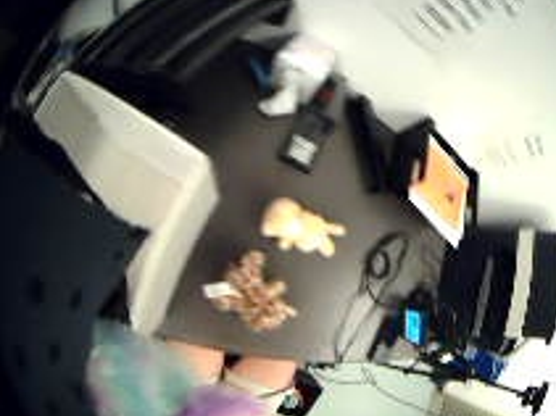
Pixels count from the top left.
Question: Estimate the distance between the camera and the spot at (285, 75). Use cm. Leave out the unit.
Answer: 41.6

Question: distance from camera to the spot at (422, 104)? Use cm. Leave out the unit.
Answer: 42.3

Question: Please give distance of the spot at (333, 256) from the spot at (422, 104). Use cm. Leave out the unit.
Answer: 49.7

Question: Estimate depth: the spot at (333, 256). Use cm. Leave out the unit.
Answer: 46.3

